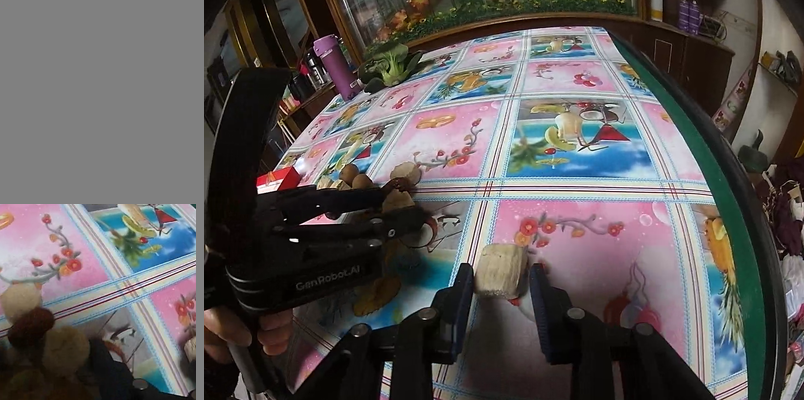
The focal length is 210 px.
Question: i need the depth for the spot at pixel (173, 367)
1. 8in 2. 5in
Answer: 2.

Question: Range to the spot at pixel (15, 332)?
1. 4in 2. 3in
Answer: 1.

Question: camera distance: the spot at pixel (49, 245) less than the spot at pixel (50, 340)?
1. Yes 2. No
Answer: 2.

